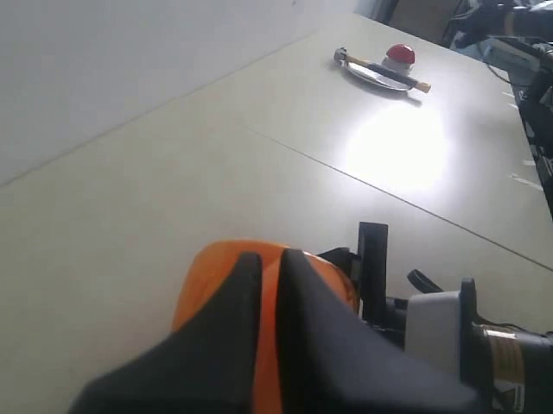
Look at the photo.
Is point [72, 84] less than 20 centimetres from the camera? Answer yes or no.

No

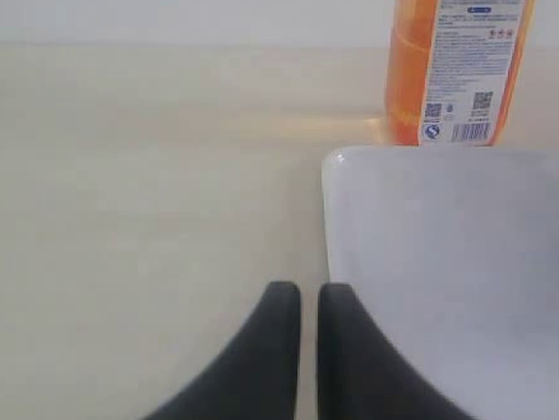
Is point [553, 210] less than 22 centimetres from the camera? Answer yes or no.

No

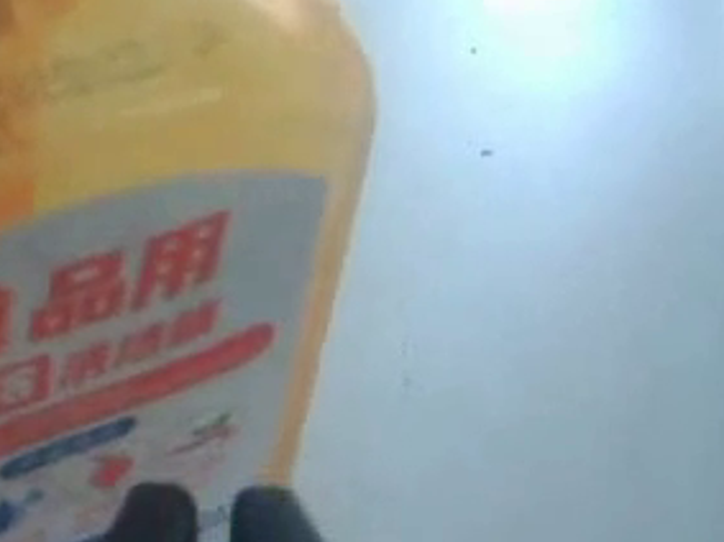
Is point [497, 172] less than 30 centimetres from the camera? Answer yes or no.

No

